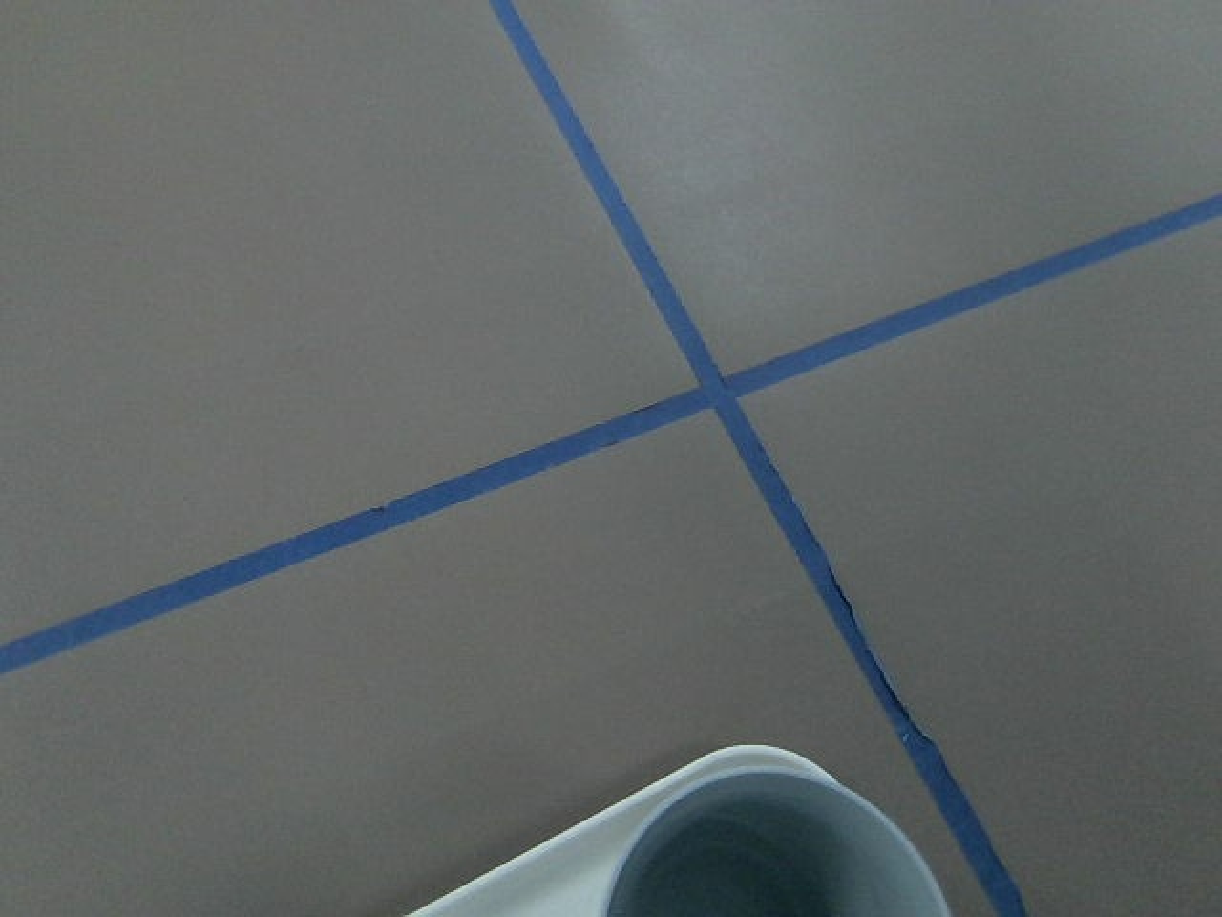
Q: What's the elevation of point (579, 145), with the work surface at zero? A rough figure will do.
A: 0.00 metres
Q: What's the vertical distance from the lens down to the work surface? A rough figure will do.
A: 0.30 metres
